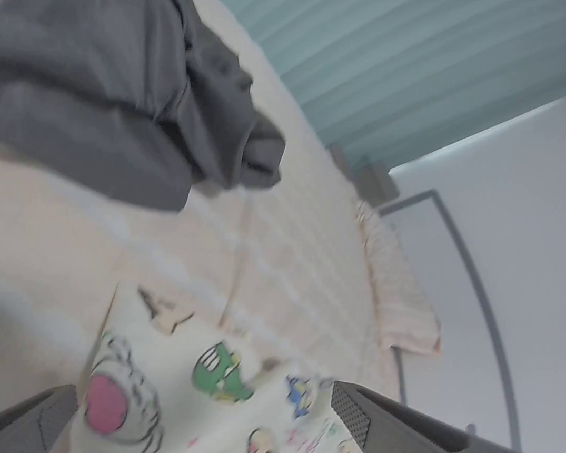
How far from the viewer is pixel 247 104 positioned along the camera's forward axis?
0.729 feet

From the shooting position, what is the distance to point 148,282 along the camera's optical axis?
15.7 cm

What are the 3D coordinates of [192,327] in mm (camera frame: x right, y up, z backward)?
(-52, -60, -148)

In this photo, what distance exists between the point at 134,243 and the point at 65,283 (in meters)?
0.057

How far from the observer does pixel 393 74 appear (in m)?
1.388

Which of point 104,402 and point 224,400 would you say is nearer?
point 104,402

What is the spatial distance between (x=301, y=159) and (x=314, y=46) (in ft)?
2.963

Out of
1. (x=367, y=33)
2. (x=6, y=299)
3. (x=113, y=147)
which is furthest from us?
(x=367, y=33)

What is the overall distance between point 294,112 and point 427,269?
3.133 ft

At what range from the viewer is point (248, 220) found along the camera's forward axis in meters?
0.311

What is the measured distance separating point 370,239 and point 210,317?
102.3 cm

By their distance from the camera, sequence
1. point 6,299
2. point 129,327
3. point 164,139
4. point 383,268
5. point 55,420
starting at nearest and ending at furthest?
point 55,420, point 6,299, point 129,327, point 164,139, point 383,268

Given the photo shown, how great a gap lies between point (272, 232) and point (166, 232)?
0.606ft

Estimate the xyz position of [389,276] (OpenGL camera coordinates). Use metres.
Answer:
(0.405, -0.177, -1.028)

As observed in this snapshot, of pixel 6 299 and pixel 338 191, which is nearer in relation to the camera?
pixel 6 299

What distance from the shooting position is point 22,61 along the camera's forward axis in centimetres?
7.1

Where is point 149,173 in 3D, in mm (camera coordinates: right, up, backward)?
(-89, 38, -172)

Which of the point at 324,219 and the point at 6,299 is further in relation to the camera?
the point at 324,219

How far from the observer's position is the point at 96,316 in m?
0.114

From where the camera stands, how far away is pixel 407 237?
4.856 feet

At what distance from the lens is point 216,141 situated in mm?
217

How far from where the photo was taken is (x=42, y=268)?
97mm

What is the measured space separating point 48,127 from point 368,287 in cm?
98.4
